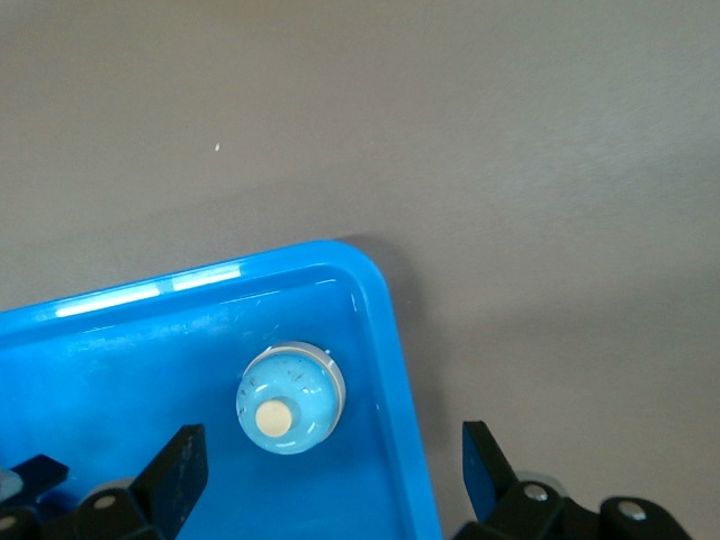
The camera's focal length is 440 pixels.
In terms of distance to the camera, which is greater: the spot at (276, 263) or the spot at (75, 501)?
the spot at (75, 501)
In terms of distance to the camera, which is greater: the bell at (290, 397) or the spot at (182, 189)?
the spot at (182, 189)
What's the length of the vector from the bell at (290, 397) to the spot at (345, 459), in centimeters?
7.0 centimetres
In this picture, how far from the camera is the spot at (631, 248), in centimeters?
24.6 centimetres
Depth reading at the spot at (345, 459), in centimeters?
27.6 centimetres
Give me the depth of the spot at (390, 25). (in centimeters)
25.7 centimetres
